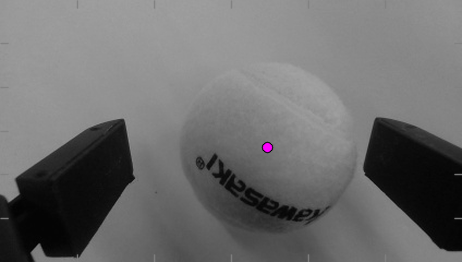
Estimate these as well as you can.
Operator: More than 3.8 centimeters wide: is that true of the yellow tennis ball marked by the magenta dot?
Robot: Yes
